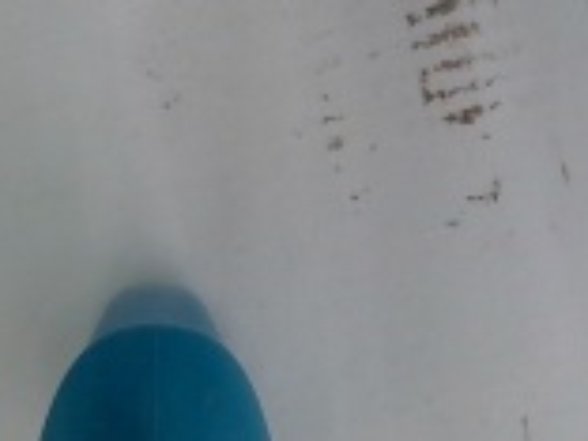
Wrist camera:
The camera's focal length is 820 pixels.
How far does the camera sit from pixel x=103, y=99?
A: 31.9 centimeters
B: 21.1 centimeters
A
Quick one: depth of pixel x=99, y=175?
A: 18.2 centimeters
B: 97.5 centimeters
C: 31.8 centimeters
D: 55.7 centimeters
C
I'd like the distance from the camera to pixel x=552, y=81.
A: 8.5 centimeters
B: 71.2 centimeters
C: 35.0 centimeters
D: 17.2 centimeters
C
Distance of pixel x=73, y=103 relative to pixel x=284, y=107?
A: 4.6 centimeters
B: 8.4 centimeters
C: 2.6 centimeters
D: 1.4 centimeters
B
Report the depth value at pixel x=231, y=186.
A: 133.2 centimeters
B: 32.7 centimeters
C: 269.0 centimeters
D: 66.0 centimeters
B
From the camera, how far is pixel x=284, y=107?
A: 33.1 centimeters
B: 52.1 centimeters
A
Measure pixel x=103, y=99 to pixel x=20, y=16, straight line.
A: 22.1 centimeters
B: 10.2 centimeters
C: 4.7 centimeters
C
